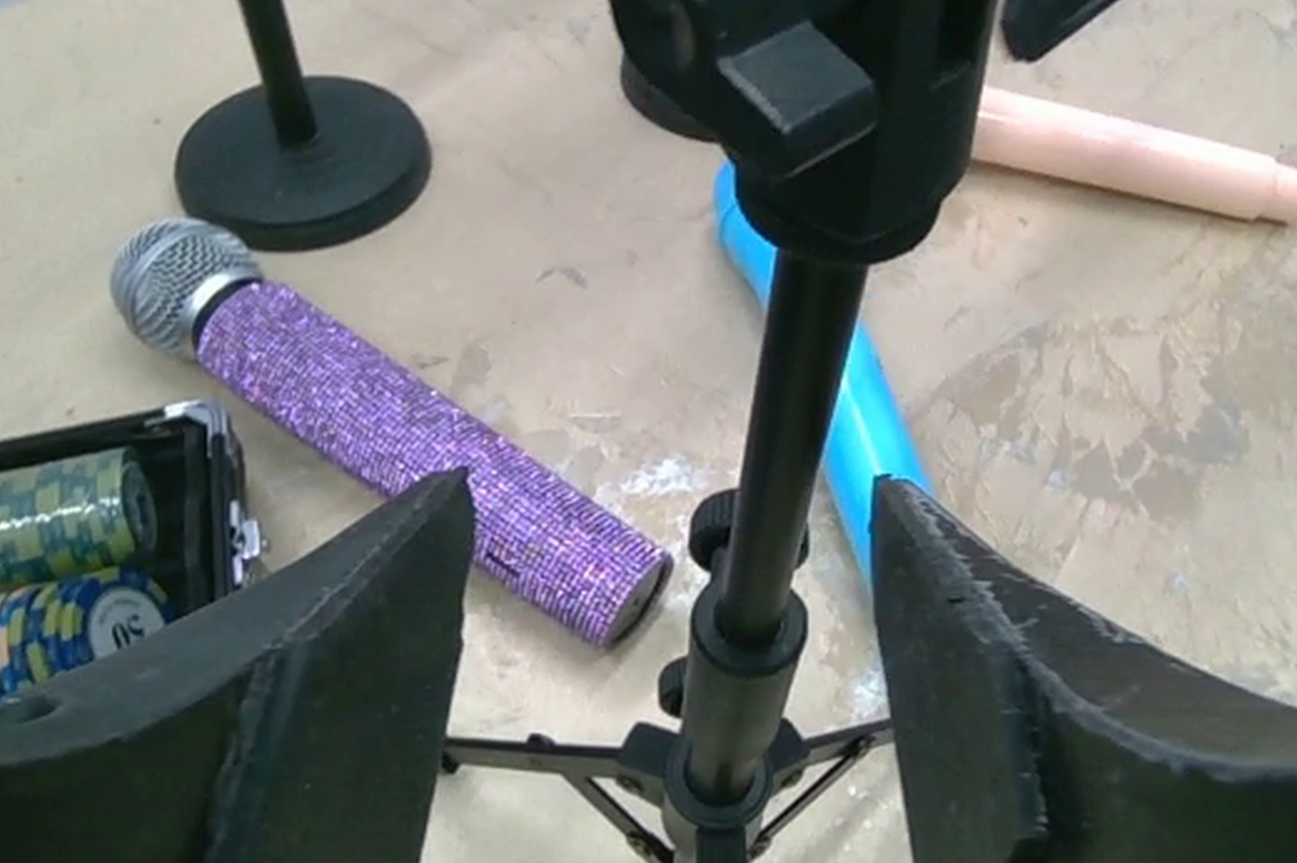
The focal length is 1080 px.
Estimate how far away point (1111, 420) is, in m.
0.422
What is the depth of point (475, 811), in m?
0.306
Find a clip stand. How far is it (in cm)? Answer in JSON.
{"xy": [303, 158], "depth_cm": 47.0}
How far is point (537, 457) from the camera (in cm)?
39.1
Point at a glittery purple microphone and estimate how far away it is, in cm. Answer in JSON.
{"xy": [200, 303], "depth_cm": 37.9}
